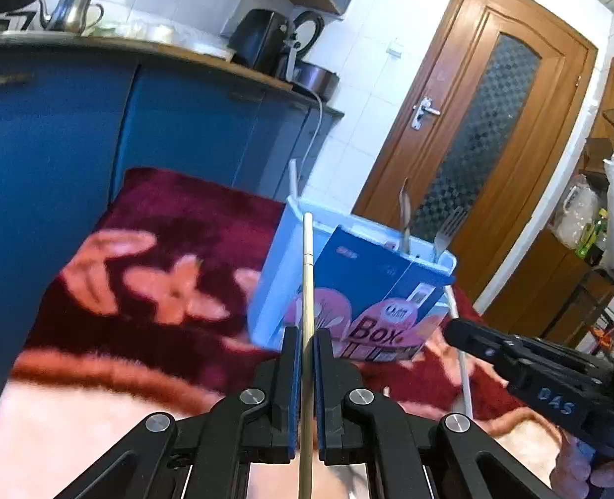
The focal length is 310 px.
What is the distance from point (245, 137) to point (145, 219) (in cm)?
62.2

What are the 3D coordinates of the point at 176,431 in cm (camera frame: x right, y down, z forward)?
(-3.4, 4.7, 6.4)

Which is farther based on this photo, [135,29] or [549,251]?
[549,251]

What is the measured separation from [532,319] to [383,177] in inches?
39.20

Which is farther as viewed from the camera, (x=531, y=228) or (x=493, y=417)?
(x=531, y=228)

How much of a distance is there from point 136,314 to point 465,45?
66.33 inches

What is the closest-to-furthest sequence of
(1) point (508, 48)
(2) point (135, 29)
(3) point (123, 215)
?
(3) point (123, 215) → (2) point (135, 29) → (1) point (508, 48)

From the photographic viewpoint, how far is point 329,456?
64mm

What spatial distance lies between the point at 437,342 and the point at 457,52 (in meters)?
1.468

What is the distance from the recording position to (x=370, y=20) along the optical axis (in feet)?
4.142

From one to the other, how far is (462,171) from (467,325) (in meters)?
1.439

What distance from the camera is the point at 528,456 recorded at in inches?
8.24

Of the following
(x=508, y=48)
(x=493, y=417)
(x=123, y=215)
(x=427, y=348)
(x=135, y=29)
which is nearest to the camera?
(x=493, y=417)

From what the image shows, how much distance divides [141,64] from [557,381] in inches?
24.74

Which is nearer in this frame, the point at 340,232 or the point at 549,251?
the point at 340,232

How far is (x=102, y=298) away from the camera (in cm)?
22.1

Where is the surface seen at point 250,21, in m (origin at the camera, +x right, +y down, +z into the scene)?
(-0.220, -0.880, 0.929)

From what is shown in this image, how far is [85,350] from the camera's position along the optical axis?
16.3cm

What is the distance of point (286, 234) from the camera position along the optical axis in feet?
0.752

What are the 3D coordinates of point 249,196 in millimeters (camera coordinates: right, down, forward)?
(-97, -90, 510)

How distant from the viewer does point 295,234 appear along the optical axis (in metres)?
0.213

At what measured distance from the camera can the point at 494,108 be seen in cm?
119.9

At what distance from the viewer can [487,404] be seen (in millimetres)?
271
